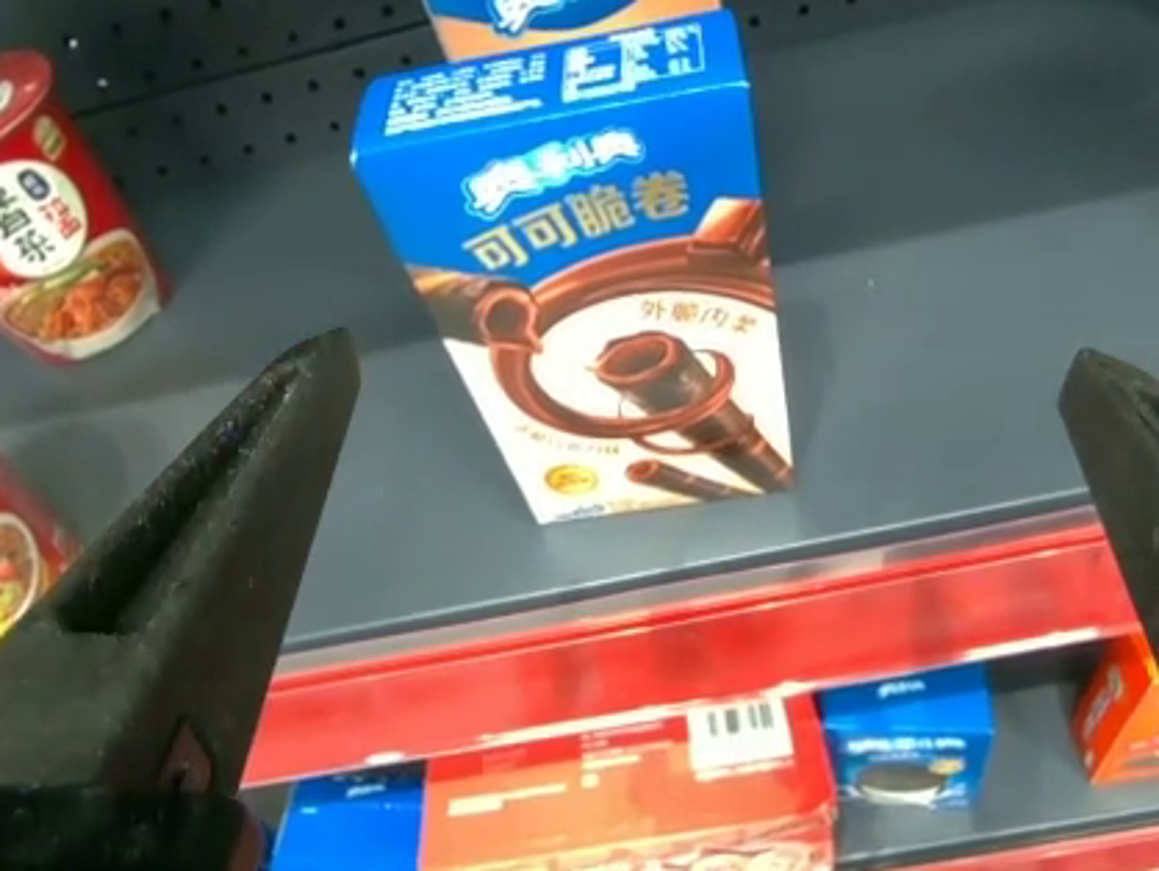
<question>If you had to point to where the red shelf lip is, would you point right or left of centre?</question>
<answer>right</answer>
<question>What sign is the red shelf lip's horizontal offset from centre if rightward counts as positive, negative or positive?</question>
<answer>positive</answer>
